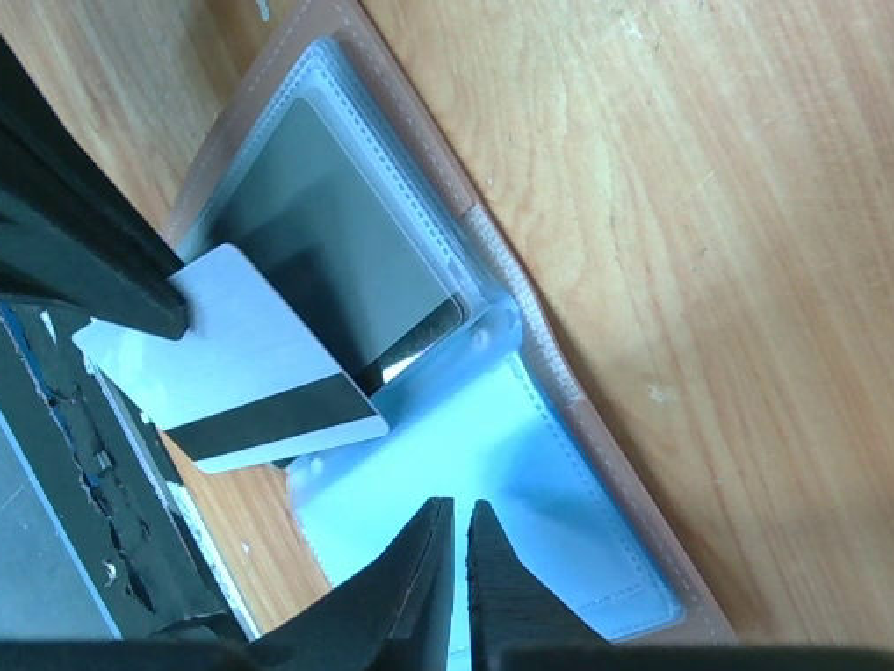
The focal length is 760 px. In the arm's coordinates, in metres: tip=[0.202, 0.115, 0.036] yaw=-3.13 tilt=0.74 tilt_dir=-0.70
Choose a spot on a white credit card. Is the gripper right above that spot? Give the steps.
White credit card: at (243, 387)
Where the gripper would land: (495, 489)
Gap right in the image ≈ -0.068 m
Gap up in the image ≈ 0.012 m
Image right, in the arm's axes = (cos(yaw), sin(yaw)) = (cos(-3.13), sin(-3.13)) = (-1.000, -0.012)
Image up, in the arm's axes = (-sin(yaw), cos(yaw)) = (0.012, -1.000)
Move = gap right × image right + gap up × image up = -0.068 × (-1.000, -0.012) + 0.012 × (0.012, -1.000) = (0.068, -0.011) m
Goal = tip + move = (0.202, 0.115) + (0.068, -0.011) = (0.270, 0.104) m
Length of the move = √(0.068² + (-0.011)²) = 0.069 m
Lined up (within 0.02 m)? 0.069 ≥ 0.02, so no
